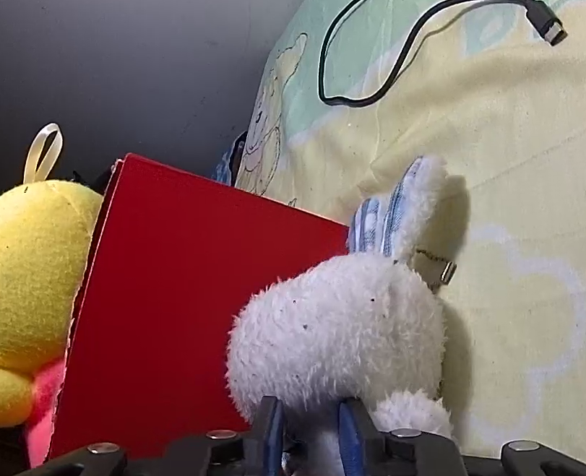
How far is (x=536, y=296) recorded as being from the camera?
15.5 centimetres

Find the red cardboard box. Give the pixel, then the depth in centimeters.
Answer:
(180,310), 24.6 centimeters

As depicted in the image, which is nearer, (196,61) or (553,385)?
(553,385)

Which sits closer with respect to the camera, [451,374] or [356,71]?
[451,374]

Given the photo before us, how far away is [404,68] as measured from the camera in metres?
0.296

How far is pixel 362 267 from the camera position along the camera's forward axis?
15.6cm

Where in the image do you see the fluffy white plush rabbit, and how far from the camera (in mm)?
(346, 331), 140 mm

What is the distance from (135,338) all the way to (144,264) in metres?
0.035

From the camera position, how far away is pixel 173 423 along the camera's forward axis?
0.227 meters

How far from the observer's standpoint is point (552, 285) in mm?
149

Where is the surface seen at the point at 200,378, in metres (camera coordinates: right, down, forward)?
(-0.043, 0.064, 0.240)

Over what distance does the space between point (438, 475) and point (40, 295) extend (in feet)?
0.657

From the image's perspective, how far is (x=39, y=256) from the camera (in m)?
0.229

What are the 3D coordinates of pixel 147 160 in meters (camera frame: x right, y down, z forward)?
(-0.074, -0.040, 0.265)

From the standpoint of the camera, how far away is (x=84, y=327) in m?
0.224

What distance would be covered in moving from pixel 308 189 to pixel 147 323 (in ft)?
0.599

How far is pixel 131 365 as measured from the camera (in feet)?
0.748

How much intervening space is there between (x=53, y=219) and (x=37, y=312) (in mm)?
46

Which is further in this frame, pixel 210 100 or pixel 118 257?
pixel 210 100
